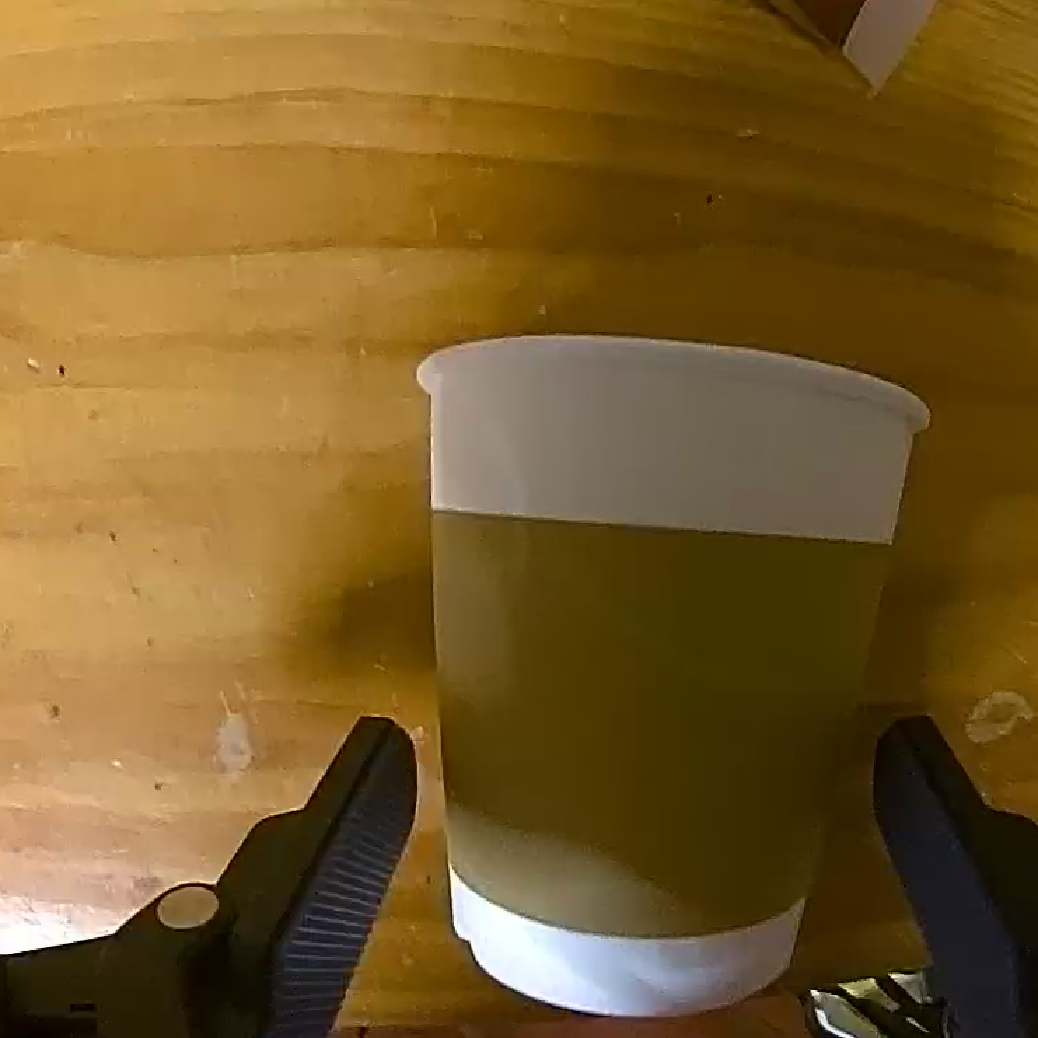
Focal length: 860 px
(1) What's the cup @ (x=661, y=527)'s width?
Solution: About 5.6cm
